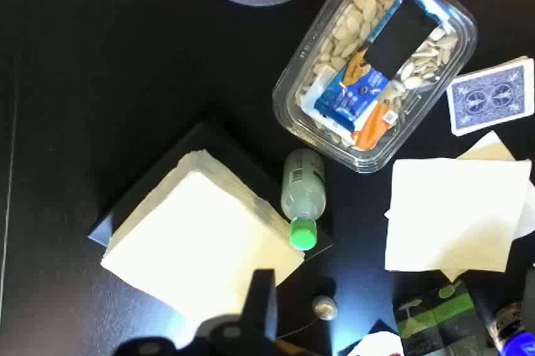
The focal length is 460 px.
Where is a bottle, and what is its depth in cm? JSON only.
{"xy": [302, 182], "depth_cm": 48.5}
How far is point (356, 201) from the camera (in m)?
0.599
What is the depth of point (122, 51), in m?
0.496
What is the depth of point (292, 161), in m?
0.544
